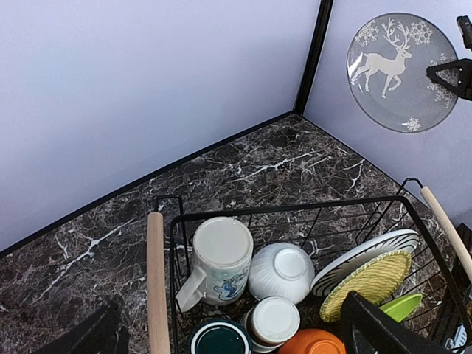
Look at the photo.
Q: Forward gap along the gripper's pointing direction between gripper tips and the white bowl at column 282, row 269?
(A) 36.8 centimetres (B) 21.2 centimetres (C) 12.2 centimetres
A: (B)
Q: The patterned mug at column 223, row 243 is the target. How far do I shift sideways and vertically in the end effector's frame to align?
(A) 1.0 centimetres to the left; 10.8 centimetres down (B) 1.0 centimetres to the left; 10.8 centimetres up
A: (A)
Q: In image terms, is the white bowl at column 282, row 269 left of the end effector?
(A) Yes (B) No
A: (B)
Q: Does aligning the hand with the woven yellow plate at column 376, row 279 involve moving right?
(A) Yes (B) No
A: (A)
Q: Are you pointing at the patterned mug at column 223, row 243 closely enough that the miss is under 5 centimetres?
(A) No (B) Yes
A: (A)
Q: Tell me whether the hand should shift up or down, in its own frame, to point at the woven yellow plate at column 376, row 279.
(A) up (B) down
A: (B)
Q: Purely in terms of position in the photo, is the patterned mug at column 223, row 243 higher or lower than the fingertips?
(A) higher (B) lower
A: (A)
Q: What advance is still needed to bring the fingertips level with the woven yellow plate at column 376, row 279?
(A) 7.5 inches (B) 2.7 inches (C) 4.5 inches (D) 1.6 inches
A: (A)
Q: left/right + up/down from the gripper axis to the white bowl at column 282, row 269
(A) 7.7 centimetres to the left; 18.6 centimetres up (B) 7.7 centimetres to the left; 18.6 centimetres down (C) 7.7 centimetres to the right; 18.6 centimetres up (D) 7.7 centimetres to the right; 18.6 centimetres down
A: (D)
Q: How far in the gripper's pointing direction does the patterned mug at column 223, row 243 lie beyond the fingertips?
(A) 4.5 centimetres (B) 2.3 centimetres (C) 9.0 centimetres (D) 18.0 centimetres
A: (D)
